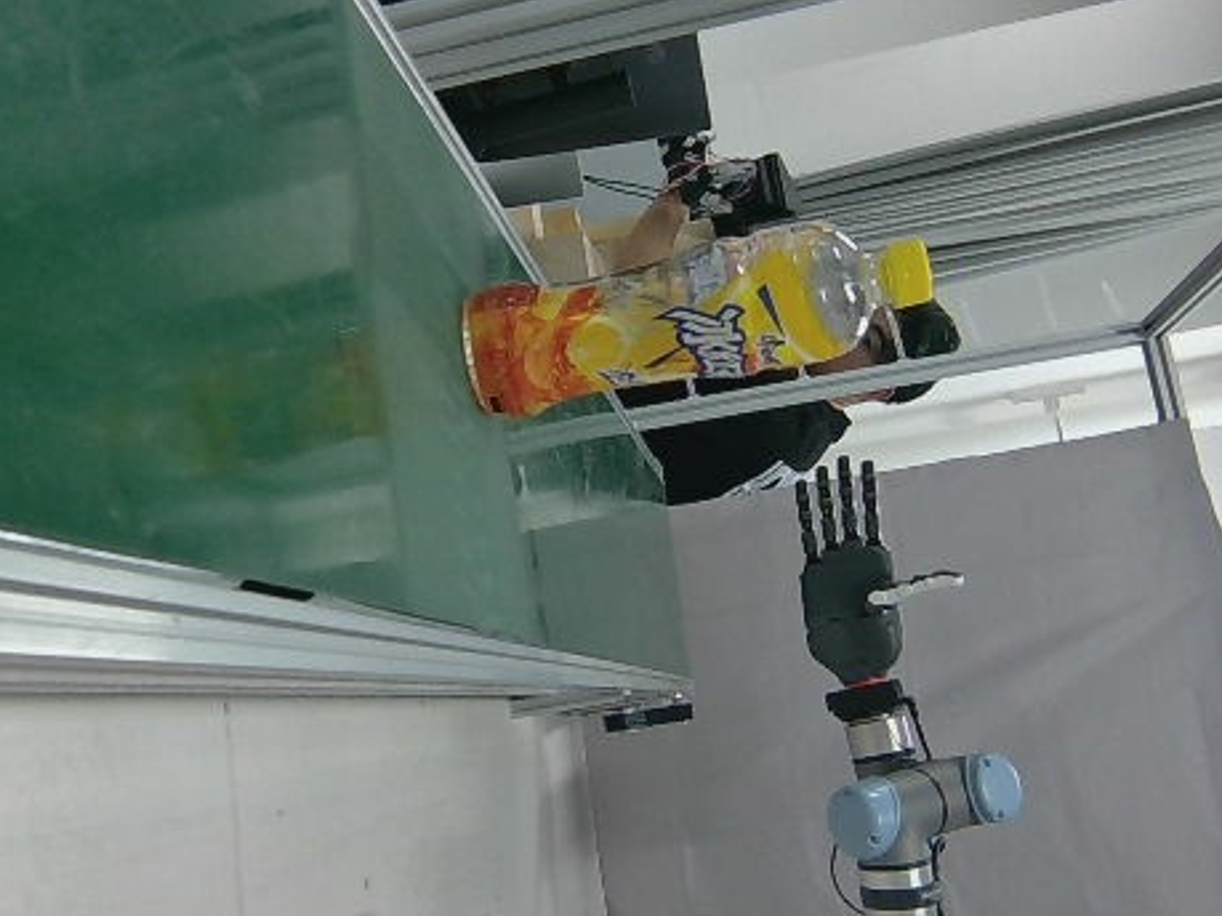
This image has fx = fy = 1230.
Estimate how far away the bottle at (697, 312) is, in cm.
58.6
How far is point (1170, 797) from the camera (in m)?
1.665
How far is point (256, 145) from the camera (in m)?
0.348
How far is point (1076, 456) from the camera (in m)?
1.780
